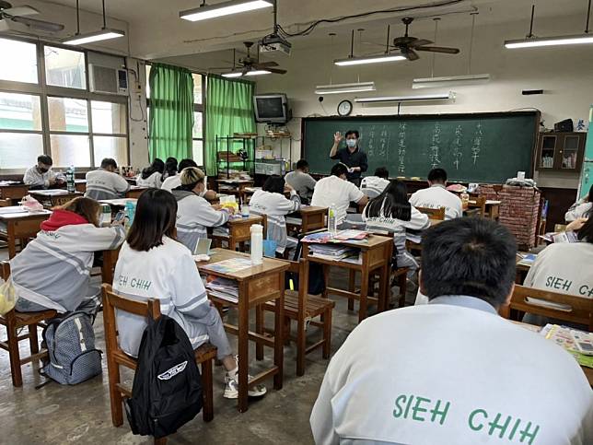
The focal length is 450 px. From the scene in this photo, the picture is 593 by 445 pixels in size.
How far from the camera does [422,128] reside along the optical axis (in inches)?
350

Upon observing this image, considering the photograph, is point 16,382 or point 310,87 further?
point 310,87

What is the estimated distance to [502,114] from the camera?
8.03m

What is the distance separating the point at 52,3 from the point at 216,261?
699cm

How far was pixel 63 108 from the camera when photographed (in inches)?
309

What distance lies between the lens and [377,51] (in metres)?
9.51

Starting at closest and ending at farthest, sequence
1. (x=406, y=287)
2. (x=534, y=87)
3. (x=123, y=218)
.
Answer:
(x=123, y=218) < (x=406, y=287) < (x=534, y=87)

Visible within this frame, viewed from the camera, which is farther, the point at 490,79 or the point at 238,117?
the point at 238,117

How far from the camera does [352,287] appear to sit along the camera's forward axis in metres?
4.06

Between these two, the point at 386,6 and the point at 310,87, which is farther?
the point at 310,87

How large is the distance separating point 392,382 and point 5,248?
6625 millimetres

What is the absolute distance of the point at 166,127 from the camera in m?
9.34

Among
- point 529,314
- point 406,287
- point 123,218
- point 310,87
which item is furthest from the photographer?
point 310,87

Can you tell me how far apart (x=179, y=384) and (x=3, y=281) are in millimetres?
1213

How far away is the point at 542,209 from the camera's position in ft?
23.9

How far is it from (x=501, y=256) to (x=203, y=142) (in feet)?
32.3

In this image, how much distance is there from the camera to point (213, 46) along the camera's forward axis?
7.47 meters

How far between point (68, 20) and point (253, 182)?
15.6 feet

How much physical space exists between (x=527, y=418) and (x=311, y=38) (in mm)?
9348

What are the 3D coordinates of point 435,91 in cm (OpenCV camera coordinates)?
(272, -257, 880)

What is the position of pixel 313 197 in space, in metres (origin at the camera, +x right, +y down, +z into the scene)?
(0.21, -0.31, 5.57)

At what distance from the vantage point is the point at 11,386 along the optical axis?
8.77ft

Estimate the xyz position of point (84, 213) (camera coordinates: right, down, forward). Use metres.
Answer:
(-1.33, -0.06, 2.80)
